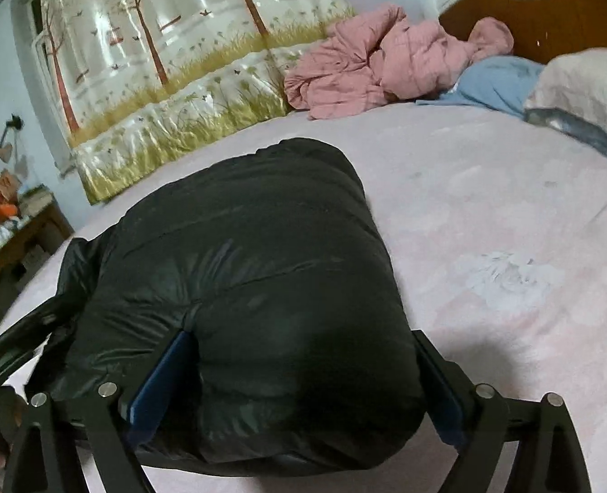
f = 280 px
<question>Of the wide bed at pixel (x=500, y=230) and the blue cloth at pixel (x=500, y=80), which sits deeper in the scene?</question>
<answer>The blue cloth</answer>
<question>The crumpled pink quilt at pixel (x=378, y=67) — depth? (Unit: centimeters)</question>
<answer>73.0 cm</answer>
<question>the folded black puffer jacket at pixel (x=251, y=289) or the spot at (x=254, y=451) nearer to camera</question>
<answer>The spot at (x=254, y=451)</answer>
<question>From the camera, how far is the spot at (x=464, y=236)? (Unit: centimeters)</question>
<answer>21.3 cm</answer>
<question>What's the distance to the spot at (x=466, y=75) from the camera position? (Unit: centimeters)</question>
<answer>55.2 cm</answer>
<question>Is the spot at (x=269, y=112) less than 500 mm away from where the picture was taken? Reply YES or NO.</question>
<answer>NO</answer>
